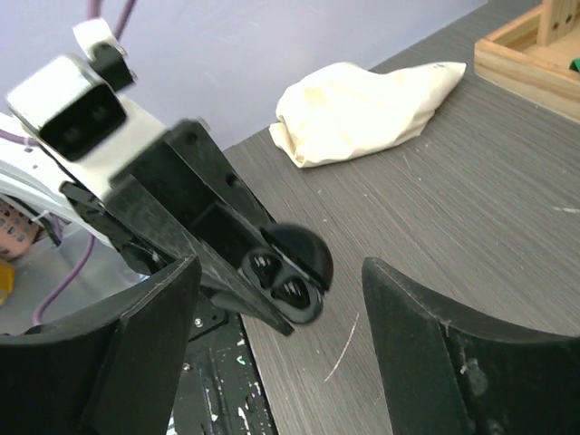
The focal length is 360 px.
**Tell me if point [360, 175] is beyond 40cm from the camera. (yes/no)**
yes

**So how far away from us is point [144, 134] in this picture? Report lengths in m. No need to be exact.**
0.21m

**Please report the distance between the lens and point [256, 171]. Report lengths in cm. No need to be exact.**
60cm

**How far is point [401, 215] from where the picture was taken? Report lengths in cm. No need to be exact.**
44cm

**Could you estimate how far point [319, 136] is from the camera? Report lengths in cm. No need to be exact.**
53cm

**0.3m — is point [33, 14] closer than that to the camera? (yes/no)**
no

